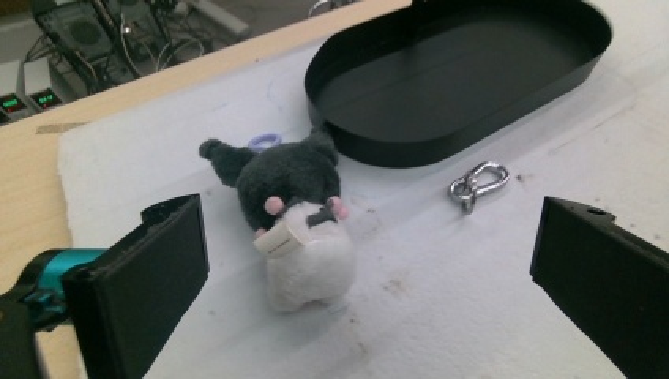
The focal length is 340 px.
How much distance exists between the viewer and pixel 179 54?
1461 mm

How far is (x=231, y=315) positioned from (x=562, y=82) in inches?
12.10

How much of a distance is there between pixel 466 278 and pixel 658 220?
14.2cm

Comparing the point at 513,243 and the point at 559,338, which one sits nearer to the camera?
the point at 559,338

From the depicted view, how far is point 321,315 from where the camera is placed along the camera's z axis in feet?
0.668

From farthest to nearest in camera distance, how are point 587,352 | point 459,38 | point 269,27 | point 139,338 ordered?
point 269,27
point 459,38
point 587,352
point 139,338

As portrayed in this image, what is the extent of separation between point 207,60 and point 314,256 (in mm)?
316

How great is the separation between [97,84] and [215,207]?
1319mm

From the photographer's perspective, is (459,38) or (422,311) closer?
(422,311)

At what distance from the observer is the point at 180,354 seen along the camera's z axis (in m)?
0.194

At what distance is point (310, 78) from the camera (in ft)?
0.957

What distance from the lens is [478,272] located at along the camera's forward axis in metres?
0.214

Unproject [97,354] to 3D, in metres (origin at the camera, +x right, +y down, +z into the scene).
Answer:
(-0.041, 0.028, 0.059)

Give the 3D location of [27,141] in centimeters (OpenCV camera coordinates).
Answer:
(-28.8, -4.5, 31.8)

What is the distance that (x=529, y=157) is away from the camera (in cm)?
26.4

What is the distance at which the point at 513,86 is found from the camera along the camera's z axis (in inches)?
12.16

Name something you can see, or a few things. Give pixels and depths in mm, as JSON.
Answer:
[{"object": "plush toy", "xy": [295, 220], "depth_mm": 177}, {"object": "metal clip", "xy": [477, 185], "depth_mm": 251}]

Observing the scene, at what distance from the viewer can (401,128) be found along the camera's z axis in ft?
0.934
